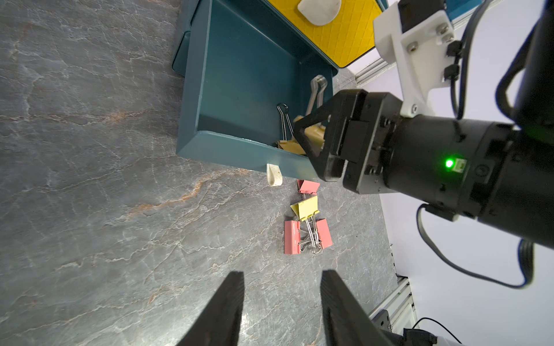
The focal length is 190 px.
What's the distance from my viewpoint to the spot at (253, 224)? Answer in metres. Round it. Maybe 0.30m.
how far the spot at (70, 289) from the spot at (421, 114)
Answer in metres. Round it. It's about 0.30m.
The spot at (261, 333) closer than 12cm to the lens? No.
